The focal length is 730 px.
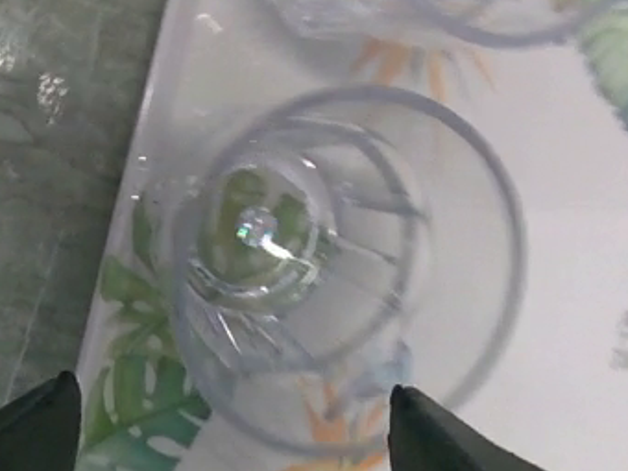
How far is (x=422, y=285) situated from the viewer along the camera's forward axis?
27.1 cm

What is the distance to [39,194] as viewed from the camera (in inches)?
8.54

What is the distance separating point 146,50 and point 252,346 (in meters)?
0.10

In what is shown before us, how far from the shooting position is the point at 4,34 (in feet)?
0.68

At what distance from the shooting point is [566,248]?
11.59 inches

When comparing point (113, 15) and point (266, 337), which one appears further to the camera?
point (266, 337)

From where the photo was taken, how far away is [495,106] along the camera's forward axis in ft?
0.89

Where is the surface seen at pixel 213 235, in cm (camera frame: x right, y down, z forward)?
(-3.3, 0.0, 23.6)

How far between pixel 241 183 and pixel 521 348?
0.448 ft

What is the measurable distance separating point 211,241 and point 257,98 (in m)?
0.05

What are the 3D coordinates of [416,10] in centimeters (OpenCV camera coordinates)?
(3.4, -7.4, 25.3)

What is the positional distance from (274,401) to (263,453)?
0.067 ft

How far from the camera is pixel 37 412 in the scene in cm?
11.9

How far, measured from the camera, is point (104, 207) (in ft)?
0.74

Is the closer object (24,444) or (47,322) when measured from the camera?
(24,444)

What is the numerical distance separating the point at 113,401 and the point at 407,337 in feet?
0.36

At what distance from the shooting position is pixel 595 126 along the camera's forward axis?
0.952 ft

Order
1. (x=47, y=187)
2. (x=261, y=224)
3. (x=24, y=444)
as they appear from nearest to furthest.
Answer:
(x=24, y=444), (x=47, y=187), (x=261, y=224)

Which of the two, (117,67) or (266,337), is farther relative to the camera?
(266,337)

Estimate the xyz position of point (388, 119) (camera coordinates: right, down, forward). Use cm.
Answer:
(2.5, -3.9, 25.5)

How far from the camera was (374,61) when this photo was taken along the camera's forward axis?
249 mm

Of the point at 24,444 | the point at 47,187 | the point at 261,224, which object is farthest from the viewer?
the point at 261,224

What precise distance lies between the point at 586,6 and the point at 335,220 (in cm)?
12.3
